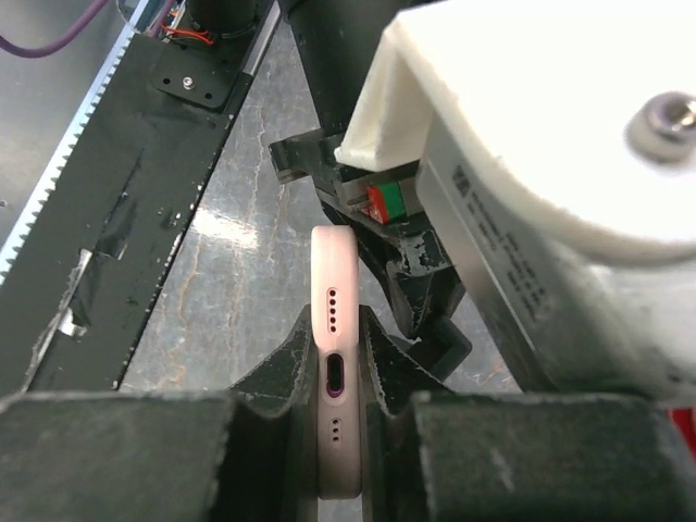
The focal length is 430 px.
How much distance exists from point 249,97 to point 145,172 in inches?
4.73

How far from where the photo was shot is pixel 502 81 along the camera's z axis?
41 millimetres

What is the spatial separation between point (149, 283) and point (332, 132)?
289mm

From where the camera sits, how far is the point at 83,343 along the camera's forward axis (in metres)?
0.335

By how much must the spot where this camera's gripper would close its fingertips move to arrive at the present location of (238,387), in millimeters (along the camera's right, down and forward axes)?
(-20, 4, -64)

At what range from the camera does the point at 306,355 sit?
0.338 ft

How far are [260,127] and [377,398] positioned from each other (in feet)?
1.204

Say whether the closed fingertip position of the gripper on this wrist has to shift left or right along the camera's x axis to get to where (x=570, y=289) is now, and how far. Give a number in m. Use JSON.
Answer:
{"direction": "right", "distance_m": 0.025}

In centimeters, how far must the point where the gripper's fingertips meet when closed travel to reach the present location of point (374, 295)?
22.9

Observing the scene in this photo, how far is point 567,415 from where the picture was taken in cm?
3.4

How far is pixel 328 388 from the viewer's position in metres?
0.103

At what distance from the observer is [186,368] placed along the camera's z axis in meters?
0.344

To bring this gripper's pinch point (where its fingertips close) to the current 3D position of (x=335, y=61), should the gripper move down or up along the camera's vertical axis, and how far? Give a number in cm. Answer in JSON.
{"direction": "up", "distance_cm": 7.3}

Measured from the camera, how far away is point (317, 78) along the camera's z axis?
0.389ft

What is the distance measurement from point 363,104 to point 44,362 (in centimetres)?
36.9

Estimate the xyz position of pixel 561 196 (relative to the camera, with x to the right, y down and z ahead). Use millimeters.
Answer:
(20, -6, 39)

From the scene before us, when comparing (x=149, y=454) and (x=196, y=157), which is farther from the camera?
(x=196, y=157)

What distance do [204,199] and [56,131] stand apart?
5.68 inches

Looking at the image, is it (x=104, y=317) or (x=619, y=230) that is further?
(x=104, y=317)

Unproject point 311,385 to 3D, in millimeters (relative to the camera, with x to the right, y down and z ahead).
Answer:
(-7, 26, 89)

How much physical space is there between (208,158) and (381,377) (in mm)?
345

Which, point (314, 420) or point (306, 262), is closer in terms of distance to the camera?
point (314, 420)

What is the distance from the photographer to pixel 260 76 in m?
0.412

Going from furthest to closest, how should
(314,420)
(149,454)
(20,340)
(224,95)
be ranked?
(224,95)
(20,340)
(314,420)
(149,454)

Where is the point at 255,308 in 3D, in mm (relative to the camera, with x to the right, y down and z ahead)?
(-77, 39, 362)

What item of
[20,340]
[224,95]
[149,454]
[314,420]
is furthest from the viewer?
[224,95]

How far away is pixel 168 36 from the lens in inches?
15.81
